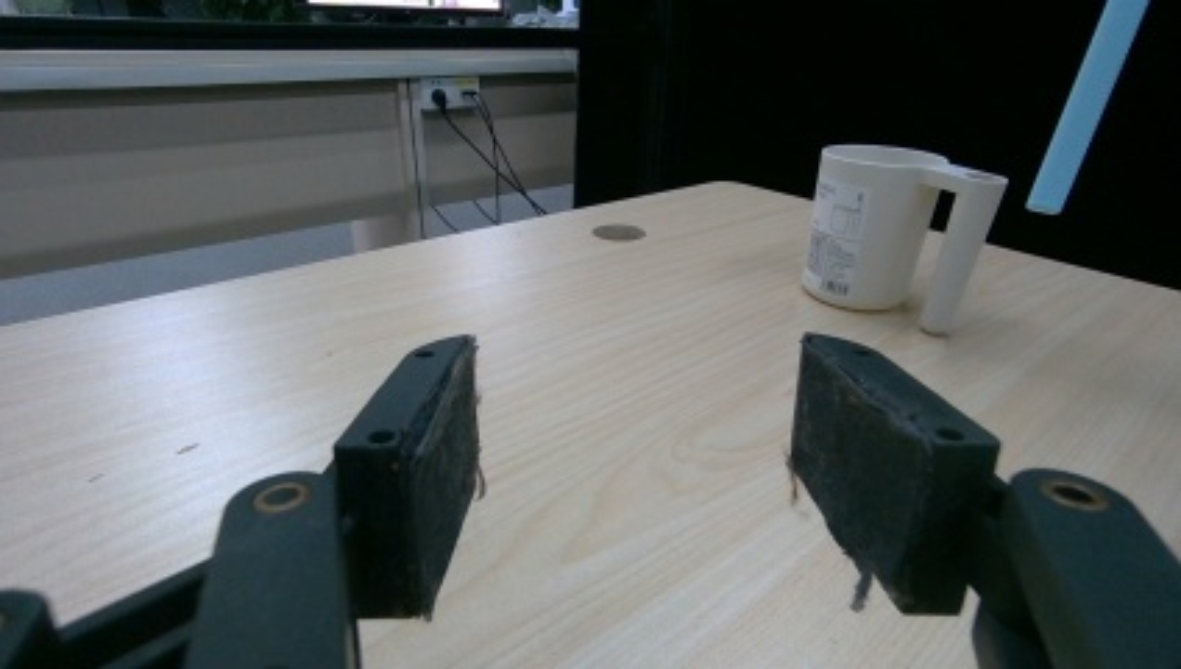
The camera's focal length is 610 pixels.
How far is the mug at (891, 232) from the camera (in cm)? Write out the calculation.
Actual size: about 10.0 cm
Edges: (811, 209), (977, 257)
Apparent size = sqrt((977 - 811)^2 + (257 - 209)^2) = 173 px
Depth = focal length * actual size / apparent size = 610 * 10.0 / 173 = 35.3 cm
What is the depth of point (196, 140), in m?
1.30
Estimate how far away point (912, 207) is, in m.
0.36
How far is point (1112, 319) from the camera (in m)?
0.41
